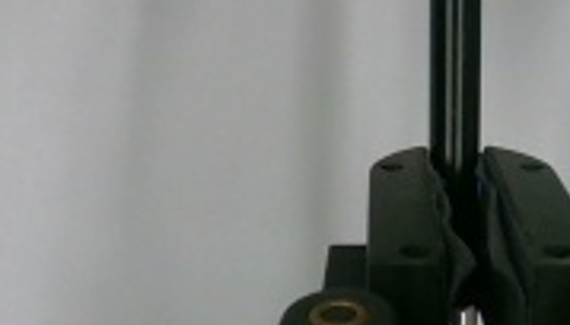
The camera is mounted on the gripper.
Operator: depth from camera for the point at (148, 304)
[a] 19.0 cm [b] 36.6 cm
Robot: [a] 19.0 cm
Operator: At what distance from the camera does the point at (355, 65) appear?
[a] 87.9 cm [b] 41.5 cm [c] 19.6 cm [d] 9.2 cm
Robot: [c] 19.6 cm
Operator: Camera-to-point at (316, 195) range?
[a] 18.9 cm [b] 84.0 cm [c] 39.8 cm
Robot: [a] 18.9 cm
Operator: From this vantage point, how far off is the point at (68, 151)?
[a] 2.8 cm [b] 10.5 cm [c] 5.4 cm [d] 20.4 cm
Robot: [d] 20.4 cm
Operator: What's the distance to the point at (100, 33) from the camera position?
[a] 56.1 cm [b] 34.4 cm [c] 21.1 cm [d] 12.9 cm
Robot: [c] 21.1 cm
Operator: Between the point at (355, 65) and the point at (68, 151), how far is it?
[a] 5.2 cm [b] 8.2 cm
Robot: [b] 8.2 cm
